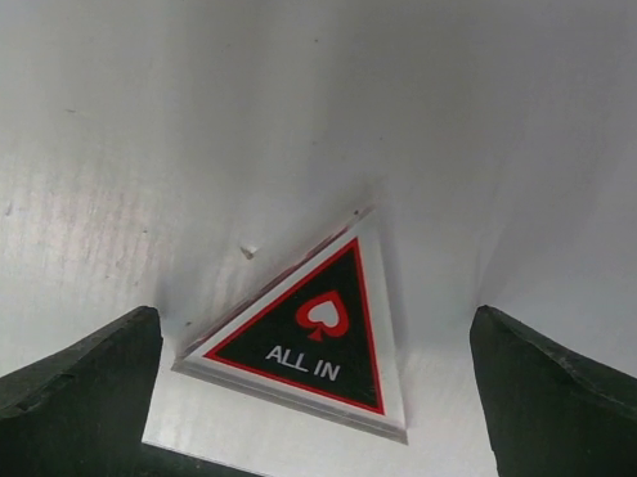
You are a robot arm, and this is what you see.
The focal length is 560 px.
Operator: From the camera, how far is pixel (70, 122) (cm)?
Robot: 13.9 cm
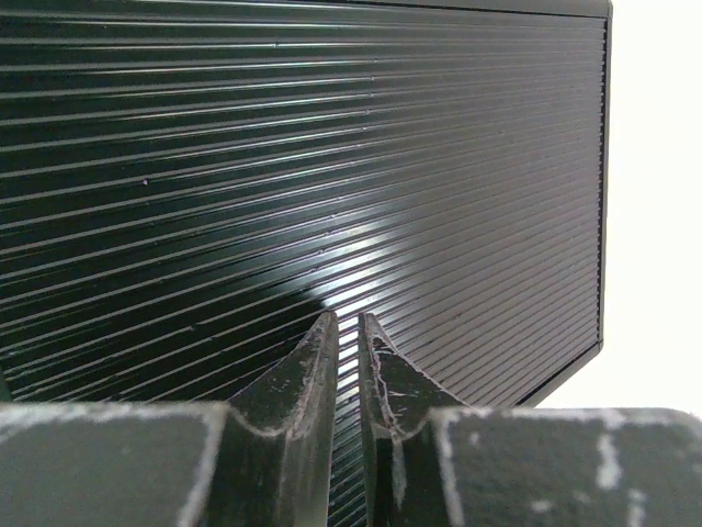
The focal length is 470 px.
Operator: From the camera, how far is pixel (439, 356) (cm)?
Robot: 19.6 cm
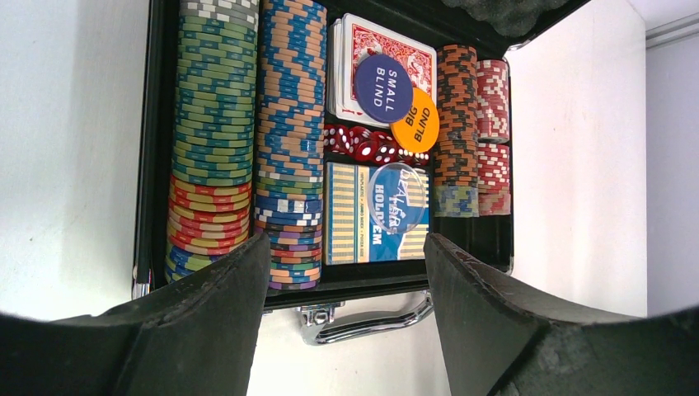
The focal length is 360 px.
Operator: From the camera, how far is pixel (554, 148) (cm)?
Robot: 44.9 cm
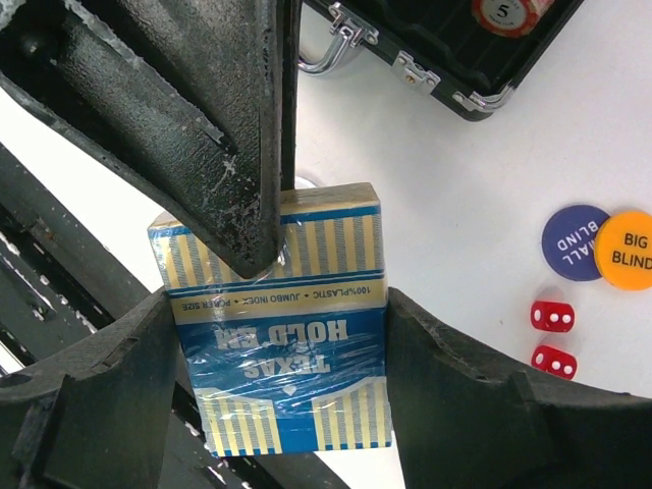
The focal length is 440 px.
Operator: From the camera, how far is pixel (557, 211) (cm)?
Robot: 28.8 cm
